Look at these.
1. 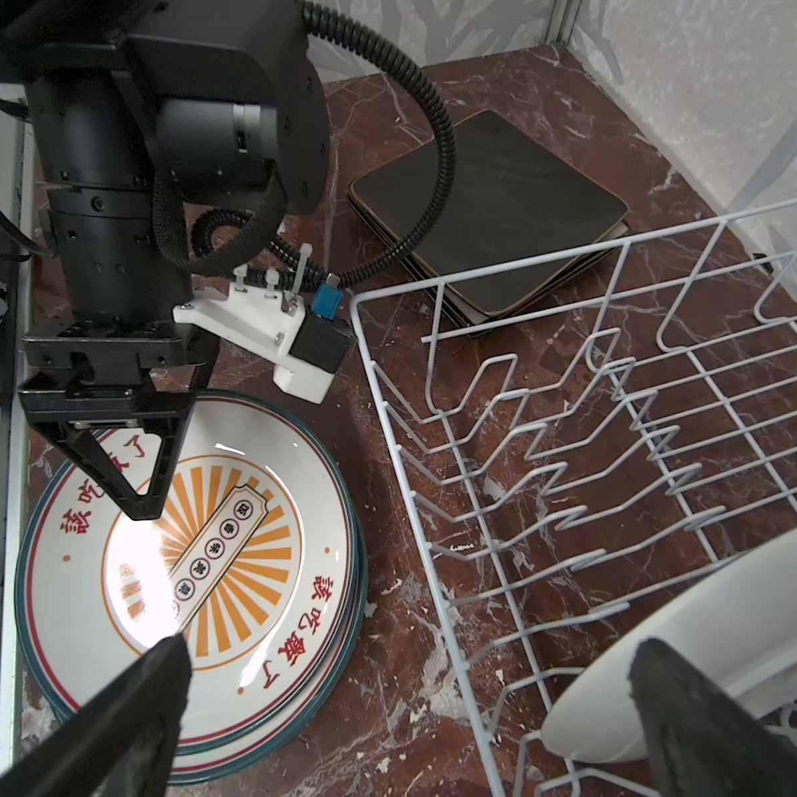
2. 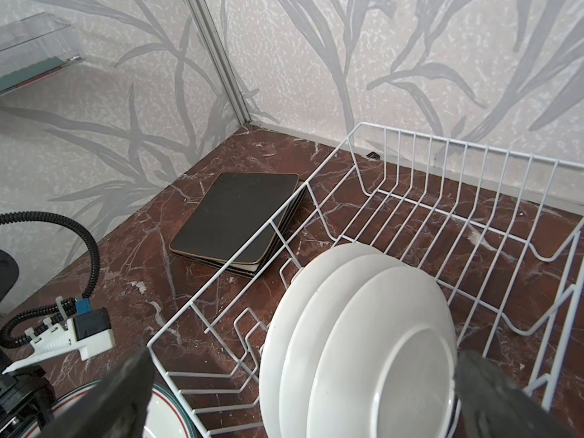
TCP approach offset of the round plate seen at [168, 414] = 15.6 cm
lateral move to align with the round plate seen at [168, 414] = left by 15.7 cm
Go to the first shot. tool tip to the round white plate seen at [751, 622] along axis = 4.6 cm
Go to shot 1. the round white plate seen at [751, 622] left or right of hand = right
